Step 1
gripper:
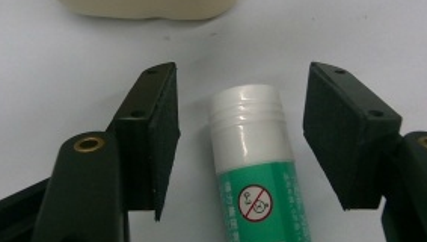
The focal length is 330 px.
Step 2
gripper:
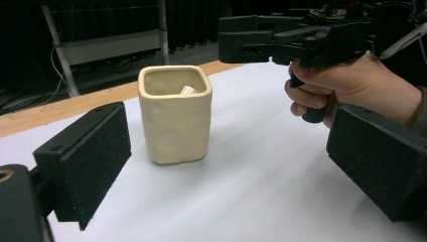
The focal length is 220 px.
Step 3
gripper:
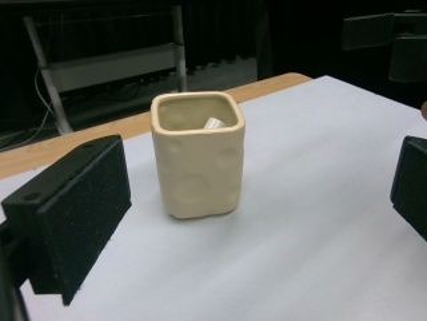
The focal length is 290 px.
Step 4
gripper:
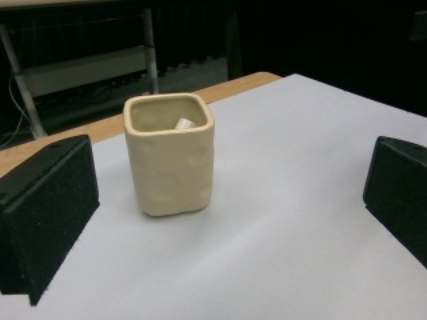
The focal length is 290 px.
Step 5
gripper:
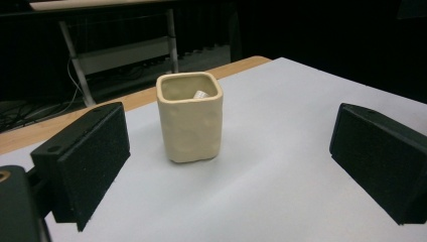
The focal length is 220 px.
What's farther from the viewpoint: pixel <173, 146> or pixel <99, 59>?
pixel <99, 59>
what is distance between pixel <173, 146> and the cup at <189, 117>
5.3 centimetres
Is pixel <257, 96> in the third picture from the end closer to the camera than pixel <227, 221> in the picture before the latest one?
no
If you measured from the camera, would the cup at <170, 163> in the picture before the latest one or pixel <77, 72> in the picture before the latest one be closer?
the cup at <170, 163> in the picture before the latest one
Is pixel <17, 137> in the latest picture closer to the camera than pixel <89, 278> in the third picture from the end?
no
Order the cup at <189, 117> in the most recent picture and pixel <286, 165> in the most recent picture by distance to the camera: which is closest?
the cup at <189, 117> in the most recent picture
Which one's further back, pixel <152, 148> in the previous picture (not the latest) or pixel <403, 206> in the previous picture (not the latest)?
pixel <152, 148> in the previous picture (not the latest)
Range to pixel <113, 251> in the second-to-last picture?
28.1 centimetres
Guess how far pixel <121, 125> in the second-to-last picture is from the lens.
51.1 centimetres
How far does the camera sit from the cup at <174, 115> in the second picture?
24.6 centimetres
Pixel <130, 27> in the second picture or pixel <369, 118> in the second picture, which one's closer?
pixel <369, 118> in the second picture
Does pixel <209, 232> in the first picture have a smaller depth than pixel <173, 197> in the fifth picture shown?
yes
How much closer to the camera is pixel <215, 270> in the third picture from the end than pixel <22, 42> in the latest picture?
111.0 centimetres
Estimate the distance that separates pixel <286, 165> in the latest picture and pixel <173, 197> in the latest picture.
16.8 centimetres
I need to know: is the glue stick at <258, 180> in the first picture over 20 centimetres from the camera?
no
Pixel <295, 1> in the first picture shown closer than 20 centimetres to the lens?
yes
